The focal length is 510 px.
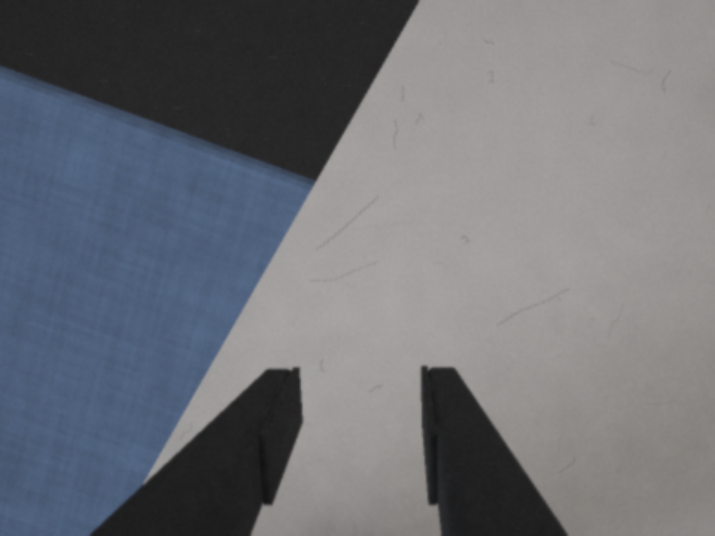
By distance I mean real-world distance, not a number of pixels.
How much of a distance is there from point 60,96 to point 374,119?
4.58 inches

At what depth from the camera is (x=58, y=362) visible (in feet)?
0.698

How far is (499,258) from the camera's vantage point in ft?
0.603

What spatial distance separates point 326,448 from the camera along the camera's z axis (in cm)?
20.6

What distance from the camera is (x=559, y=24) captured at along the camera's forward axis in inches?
6.60

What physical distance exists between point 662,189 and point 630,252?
0.024 meters

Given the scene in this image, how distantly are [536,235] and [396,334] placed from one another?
0.208 ft

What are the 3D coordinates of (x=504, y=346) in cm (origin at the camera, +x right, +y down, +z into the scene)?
(5.6, 3.0, 19.0)

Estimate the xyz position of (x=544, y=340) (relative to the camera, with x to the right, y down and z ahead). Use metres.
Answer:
(0.071, 0.027, 0.187)

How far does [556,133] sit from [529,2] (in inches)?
1.74

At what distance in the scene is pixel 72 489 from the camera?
0.223m

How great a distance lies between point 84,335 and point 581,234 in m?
0.196

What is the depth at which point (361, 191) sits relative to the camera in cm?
18.6

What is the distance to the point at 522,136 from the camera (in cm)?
17.5

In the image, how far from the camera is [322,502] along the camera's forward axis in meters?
0.210

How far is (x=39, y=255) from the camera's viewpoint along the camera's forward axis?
20.5 centimetres

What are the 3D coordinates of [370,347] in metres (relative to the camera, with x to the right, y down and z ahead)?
(0.005, 0.031, 0.196)
